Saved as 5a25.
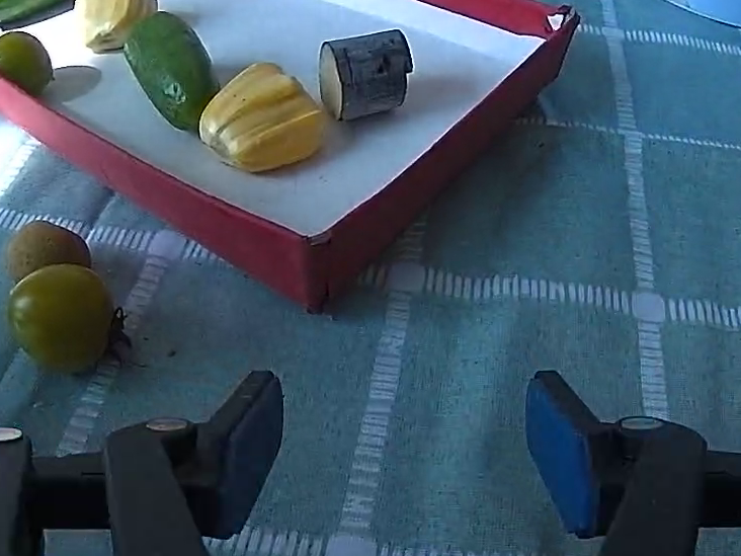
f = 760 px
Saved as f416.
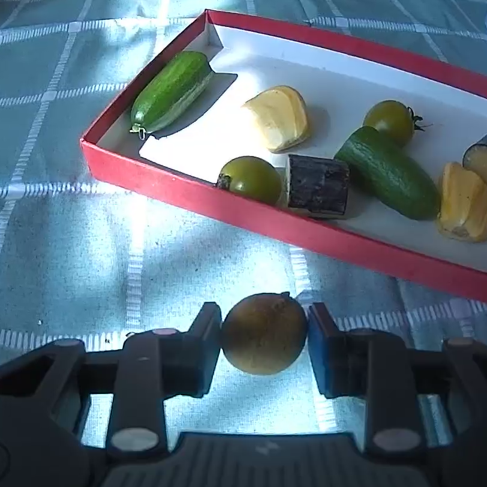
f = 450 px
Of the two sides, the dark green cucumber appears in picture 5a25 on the left.
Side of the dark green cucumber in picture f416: right.
